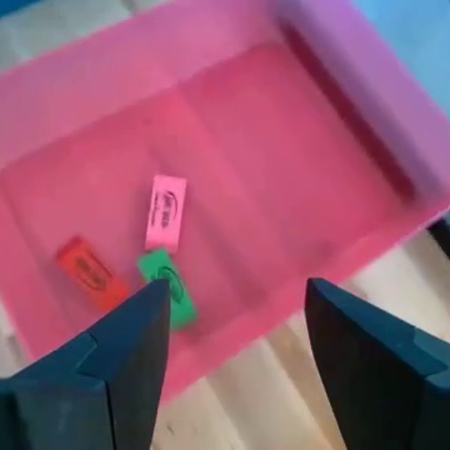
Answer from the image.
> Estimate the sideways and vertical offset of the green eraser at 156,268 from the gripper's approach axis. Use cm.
left 4.1 cm; down 5.7 cm
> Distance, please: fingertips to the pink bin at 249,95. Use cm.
22.4 cm
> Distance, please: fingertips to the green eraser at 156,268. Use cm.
14.8 cm
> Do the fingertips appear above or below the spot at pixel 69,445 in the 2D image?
above
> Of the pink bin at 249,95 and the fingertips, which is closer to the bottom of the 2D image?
the fingertips
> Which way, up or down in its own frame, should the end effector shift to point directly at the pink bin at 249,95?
up
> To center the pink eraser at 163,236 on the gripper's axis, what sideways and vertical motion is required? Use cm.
left 3.7 cm; down 4.1 cm
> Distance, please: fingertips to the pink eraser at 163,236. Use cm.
15.3 cm
